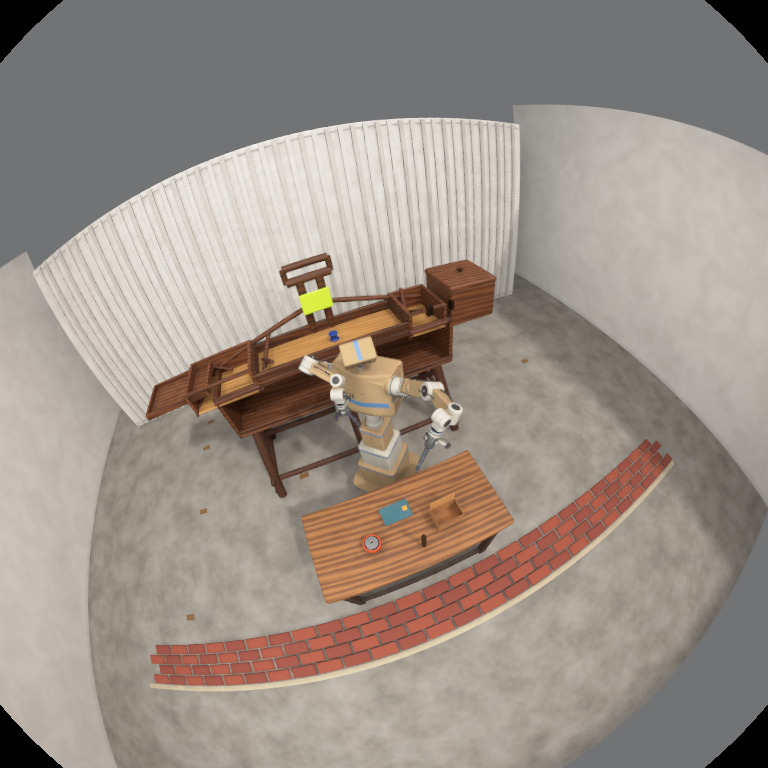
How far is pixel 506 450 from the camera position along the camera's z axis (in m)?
2.81

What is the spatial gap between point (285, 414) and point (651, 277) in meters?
4.69

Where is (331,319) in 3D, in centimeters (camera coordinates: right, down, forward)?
(-44.0, -54.0, 246.1)

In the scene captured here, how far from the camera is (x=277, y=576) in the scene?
216.5 cm

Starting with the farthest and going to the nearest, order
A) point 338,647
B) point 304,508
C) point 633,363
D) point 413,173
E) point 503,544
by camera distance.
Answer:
point 633,363 → point 413,173 → point 304,508 → point 503,544 → point 338,647

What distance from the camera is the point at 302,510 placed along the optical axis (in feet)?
8.62

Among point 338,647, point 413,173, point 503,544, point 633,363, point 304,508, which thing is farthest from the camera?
point 633,363

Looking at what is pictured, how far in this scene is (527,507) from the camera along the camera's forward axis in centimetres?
234.9

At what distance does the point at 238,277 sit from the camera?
313.9 centimetres

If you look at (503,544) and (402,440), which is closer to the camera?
(503,544)

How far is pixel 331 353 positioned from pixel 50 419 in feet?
13.85

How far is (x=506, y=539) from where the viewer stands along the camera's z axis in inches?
85.97

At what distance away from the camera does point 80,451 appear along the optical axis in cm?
273.6

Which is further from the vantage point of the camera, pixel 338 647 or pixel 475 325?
pixel 475 325

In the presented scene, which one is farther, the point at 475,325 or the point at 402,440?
the point at 475,325

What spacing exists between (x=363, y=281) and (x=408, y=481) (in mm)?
2810

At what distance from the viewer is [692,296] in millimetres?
2175

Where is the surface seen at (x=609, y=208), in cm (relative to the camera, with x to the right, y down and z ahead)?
(313.3, -243.9, 285.4)

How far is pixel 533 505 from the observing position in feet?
7.71

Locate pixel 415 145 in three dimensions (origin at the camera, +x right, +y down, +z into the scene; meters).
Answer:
(0.373, -2.826, 2.782)

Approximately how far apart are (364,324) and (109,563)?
418.5 centimetres

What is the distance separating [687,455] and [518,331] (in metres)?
2.99

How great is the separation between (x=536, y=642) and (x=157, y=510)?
4.08 m
